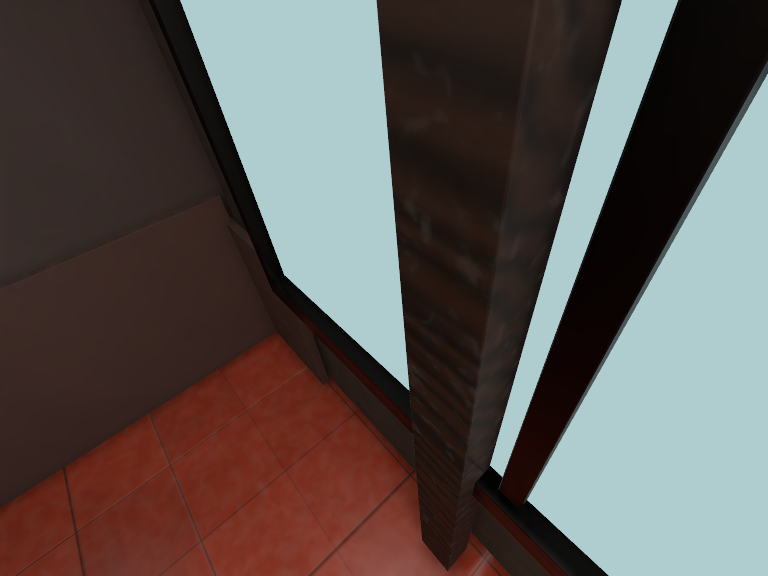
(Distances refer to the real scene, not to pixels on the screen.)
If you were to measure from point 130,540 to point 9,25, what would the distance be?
4.562 feet

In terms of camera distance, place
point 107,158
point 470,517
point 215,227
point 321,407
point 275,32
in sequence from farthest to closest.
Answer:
1. point 321,407
2. point 215,227
3. point 107,158
4. point 470,517
5. point 275,32

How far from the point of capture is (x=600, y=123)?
0.730ft

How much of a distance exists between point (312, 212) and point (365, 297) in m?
0.17

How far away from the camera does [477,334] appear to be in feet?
0.97

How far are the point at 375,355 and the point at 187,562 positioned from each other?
36.41 inches

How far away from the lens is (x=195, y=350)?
1.45 m

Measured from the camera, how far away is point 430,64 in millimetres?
197

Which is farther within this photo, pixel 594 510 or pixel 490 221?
pixel 594 510

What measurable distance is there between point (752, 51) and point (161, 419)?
174.5 centimetres

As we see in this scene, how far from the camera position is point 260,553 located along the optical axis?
108.1 cm

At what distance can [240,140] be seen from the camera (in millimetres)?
728

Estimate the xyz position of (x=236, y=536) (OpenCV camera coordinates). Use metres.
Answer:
(-0.450, 0.759, 1.119)

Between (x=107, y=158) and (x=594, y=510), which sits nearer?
(x=594, y=510)

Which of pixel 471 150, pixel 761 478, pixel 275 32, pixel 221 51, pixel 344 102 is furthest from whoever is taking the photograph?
pixel 221 51

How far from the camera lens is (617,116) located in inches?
8.41

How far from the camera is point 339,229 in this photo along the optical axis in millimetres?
588

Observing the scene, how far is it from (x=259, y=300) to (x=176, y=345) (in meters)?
0.35

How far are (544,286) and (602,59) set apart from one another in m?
0.17

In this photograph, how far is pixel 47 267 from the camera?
1.01 meters

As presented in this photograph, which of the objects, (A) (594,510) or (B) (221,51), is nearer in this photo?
(A) (594,510)

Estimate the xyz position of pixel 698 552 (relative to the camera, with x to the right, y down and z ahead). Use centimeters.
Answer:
(29.8, 25.0, 34.7)

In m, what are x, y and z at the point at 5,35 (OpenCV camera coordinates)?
(-0.811, -0.541, 0.785)
